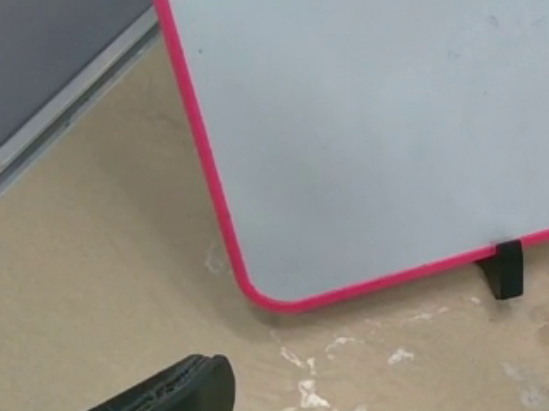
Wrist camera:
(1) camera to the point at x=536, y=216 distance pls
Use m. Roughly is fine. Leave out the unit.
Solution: 0.36
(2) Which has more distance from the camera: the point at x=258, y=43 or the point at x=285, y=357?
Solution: point at x=285, y=357
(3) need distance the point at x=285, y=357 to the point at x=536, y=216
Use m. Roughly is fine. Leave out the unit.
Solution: 0.15
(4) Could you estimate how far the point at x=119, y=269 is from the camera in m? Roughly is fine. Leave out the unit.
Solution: 0.40
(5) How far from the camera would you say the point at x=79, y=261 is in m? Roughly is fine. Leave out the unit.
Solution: 0.40
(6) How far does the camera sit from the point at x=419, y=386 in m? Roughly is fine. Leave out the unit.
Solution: 0.36
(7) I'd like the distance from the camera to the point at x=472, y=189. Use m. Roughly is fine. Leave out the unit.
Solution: 0.35
